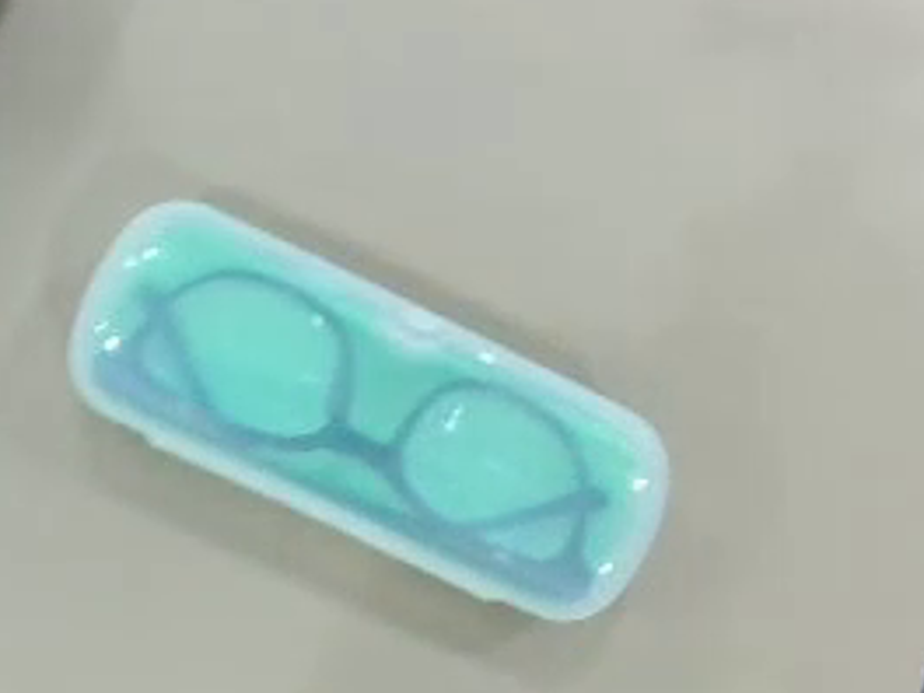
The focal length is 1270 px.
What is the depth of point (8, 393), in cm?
34.3
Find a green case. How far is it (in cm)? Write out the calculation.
Pixel: (369, 456)
Edges: (93, 283), (648, 550)
Size in the image = √((648 − 93)² + (550 − 283)²) = 616 px
Actual size ≈ 16.2 cm
Depth = focal length × actual size / size in the image = 1270 × 16.2 / 616 = 33.4 cm
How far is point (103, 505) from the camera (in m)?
0.345
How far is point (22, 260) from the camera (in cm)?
34.3
